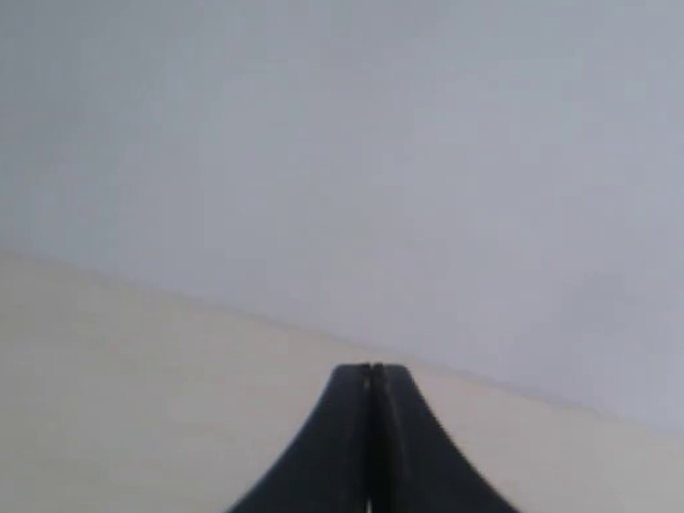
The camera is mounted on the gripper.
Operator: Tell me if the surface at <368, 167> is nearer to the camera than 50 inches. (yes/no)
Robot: Yes.
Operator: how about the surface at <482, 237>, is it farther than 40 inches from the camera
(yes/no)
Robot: No.
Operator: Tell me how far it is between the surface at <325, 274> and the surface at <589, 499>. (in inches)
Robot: 13.3 inches.
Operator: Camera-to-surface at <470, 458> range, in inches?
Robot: 24.1 inches.
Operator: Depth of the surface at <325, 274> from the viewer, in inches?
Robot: 27.3 inches.
